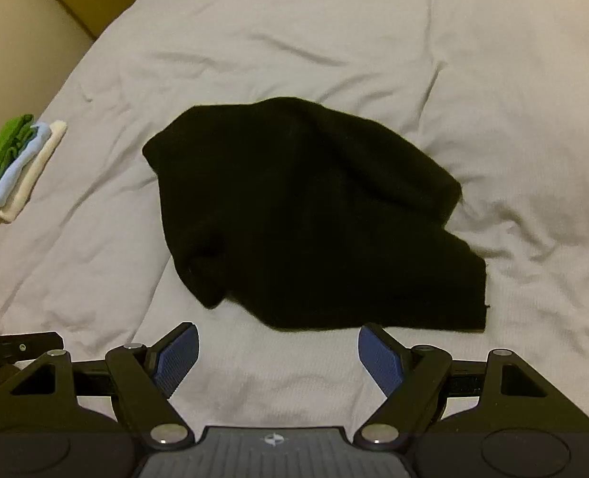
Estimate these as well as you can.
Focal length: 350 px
<question>Say the depth of point (17,319). Answer in cm. Digits only.</question>
<answer>52.8</answer>
<question>Say the depth of point (32,279). Answer in cm. Digits only.</question>
<answer>56.0</answer>
<question>Say the depth of point (272,267). Answer in cm. Digits only.</question>
<answer>37.7</answer>
<question>Say the depth of point (255,182). Answer in cm. Digits only.</question>
<answer>41.2</answer>
<question>Say the depth of point (231,337). Answer in cm. Digits only.</question>
<answer>38.4</answer>
<question>Say the depth of point (130,50). Answer in cm. Digits only.</question>
<answer>78.5</answer>
<question>How far would I have to move to get from point (231,337) to point (17,319) in a straight line? Answer in cm. Digits only.</question>
<answer>50.3</answer>
